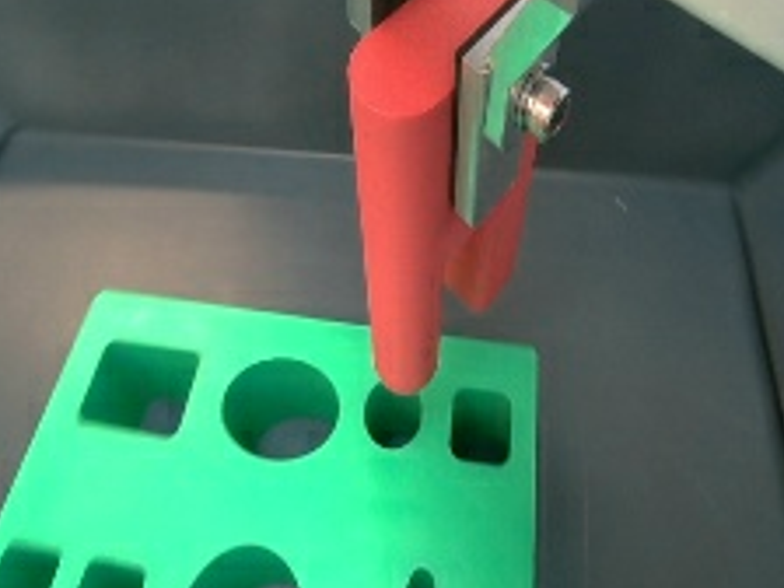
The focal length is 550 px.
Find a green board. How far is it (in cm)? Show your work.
Pixel: (159, 484)
Endpoints: (8, 502), (533, 502)
Size in the image = 533 - 8 = 525 px
Actual size: about 22.9 cm
Distance from the camera = focal length * actual size / size in the image = 550 * 22.9 / 525 = 24.0 cm
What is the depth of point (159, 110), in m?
0.40
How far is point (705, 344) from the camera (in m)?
0.31
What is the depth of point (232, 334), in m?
0.27
